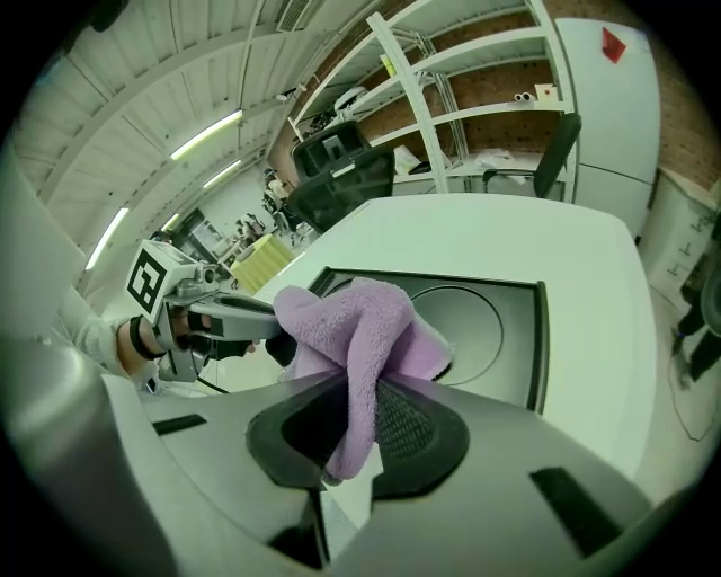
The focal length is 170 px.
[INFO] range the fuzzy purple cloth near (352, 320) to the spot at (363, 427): 7.0 centimetres.
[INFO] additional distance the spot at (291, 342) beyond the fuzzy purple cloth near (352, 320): 7.6 centimetres.
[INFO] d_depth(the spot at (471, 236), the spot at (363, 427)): 19.6 centimetres.
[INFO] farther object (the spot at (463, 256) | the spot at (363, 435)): The spot at (463, 256).
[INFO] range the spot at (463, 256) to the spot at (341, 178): 60.6 centimetres.
